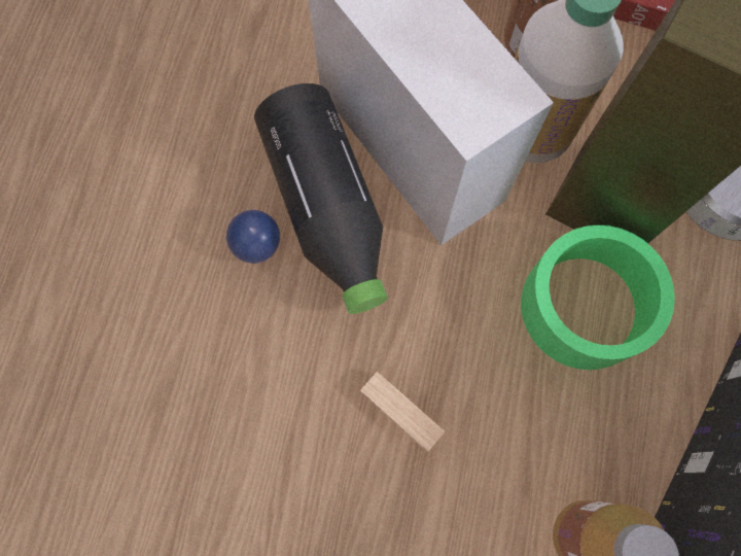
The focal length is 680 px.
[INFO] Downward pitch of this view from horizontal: 74 deg
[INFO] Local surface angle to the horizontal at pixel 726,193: 0 deg
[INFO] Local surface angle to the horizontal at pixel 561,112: 90 deg
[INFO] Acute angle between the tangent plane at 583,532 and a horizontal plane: 89 deg
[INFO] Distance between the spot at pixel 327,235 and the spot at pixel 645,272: 8.9 inches
